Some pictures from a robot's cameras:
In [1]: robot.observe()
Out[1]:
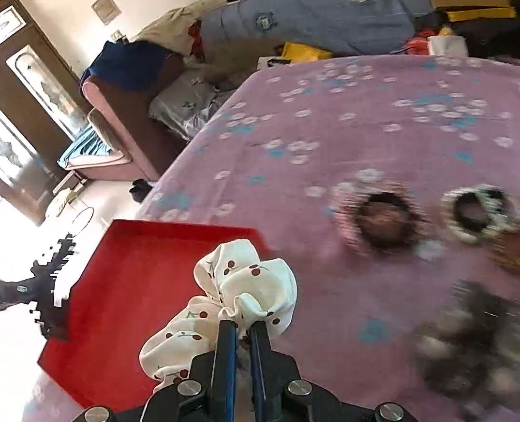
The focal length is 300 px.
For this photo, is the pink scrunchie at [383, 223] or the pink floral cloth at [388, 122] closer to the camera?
The pink scrunchie is in front.
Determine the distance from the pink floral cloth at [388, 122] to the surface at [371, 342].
About 30.6 cm, straight-line.
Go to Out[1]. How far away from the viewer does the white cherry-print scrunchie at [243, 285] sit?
It's 12.2 cm away.
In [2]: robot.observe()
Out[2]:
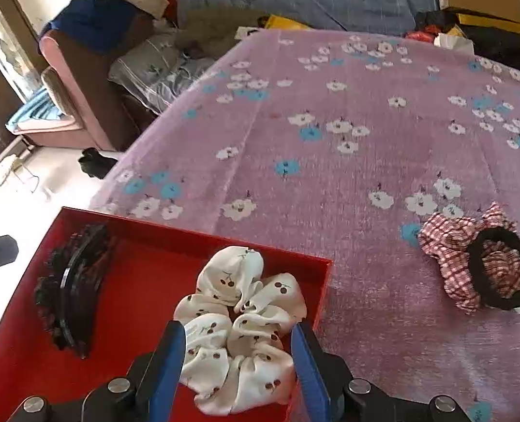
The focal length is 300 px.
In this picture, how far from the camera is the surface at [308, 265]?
Maybe 16.8 cm.
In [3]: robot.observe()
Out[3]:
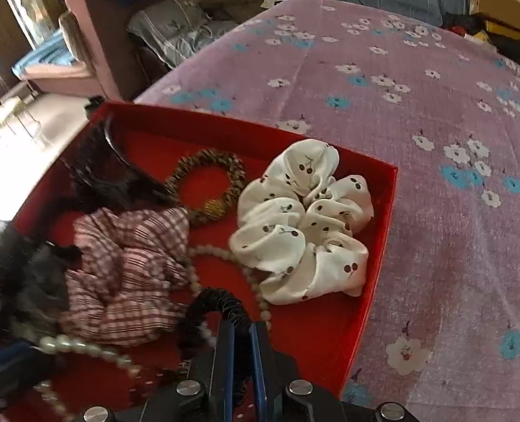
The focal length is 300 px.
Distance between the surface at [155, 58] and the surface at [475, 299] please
Just about 169.0 cm.
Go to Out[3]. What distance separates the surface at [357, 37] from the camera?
36.3 cm.
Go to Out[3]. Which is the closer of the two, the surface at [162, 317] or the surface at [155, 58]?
The surface at [162, 317] sits closer.
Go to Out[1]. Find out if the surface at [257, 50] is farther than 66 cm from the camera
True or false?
True
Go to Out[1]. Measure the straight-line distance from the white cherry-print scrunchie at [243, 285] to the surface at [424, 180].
About 26.8 cm, straight-line.
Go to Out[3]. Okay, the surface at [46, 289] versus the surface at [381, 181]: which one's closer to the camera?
The surface at [46, 289] is in front.
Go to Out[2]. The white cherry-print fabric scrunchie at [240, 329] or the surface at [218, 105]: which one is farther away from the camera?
The surface at [218, 105] is further away.
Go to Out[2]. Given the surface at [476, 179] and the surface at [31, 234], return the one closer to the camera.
It's the surface at [476, 179].
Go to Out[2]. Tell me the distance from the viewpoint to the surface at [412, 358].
Somewhere near 14.9 cm.
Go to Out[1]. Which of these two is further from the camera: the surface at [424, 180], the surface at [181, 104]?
the surface at [181, 104]
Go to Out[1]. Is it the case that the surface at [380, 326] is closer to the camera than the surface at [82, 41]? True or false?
True
